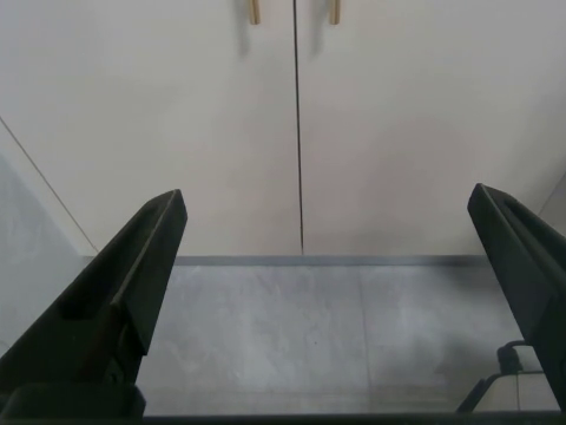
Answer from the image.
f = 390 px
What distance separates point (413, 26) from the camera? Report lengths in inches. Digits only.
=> 15.7
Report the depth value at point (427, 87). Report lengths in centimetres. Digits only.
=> 45.1
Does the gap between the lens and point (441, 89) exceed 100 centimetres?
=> No
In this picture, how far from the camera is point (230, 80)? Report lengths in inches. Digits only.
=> 17.7
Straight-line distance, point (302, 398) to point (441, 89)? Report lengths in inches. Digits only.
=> 20.7
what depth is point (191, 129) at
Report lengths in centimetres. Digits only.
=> 50.1
